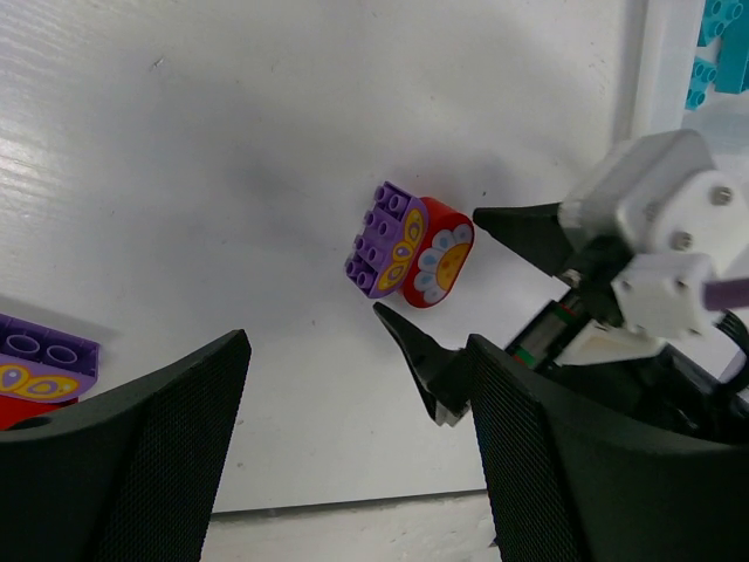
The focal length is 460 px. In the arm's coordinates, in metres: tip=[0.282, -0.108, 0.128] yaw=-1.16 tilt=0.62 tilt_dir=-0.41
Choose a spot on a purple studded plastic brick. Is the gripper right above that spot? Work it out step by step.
Purple studded plastic brick: at (48, 365)
Where the gripper would land: (257, 223)
Error right in the picture ≈ -0.105 m
Error up in the picture ≈ -0.041 m
Picture right, in the arm's axes = (cos(yaw), sin(yaw)) = (cos(-1.16), sin(-1.16)) = (0.399, -0.917)
Picture up, in the arm's axes = (-sin(yaw), cos(yaw)) = (0.917, 0.399)
Move = error right * picture right + error up * picture up = -0.105 * (0.399, -0.917) + (-0.041) * (0.917, 0.399) = (-0.079, 0.080) m
New position = tip + move = (0.282, -0.108) + (-0.079, 0.080) = (0.203, -0.028) m
Length of the move = sqrt((-0.079)^2 + 0.080^2) = 0.112 m
Lined up (within 0.02 m)? 0.112 >= 0.02, so no
